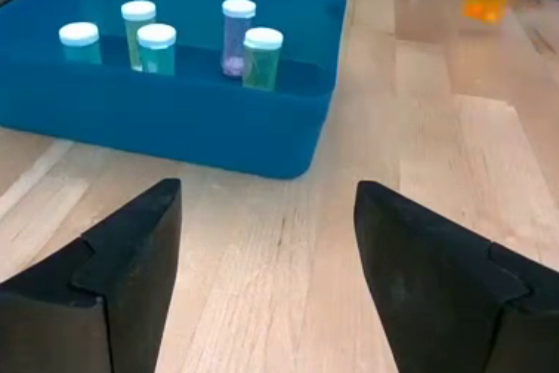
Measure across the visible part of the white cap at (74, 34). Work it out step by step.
Actual span ≈ 2.7 cm
Endpoints: (59, 34), (98, 34)
Span in the image = 98 - 59 = 39 px
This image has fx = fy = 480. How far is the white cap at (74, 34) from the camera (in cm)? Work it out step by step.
Depth = focal length · actual span / span in the image = 480 · 2.7 / 39 = 33.2 cm
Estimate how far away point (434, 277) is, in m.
0.072
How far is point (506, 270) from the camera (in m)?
0.065
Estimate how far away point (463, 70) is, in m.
0.452
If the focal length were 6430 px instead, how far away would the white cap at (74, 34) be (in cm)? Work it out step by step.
Depth = focal length · actual span / span in the image = 6430 · 2.7 / 39 = 445.2 cm
